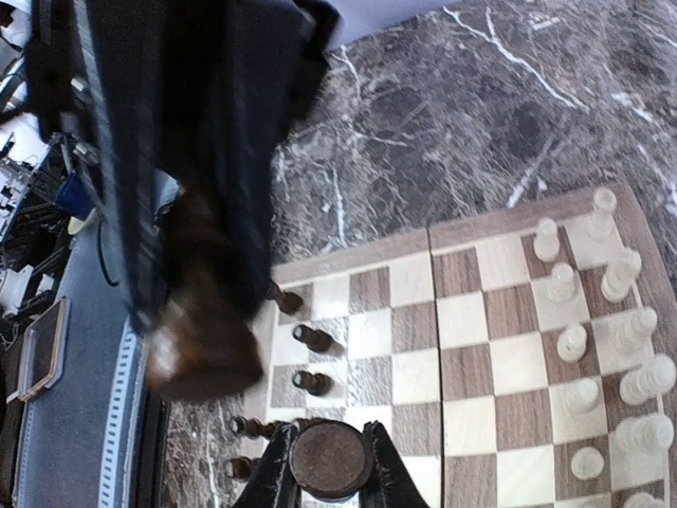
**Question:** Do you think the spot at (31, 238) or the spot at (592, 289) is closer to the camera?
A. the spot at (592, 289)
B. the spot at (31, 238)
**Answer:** A. the spot at (592, 289)

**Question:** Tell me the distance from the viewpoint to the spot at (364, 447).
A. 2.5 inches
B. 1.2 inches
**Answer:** A. 2.5 inches

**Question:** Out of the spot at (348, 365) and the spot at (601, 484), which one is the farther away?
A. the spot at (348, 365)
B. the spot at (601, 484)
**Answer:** A. the spot at (348, 365)

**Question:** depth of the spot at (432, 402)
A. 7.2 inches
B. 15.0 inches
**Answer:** A. 7.2 inches

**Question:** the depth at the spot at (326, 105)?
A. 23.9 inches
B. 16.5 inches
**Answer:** B. 16.5 inches

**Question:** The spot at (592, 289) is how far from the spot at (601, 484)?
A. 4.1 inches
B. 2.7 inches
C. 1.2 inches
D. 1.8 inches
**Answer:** A. 4.1 inches

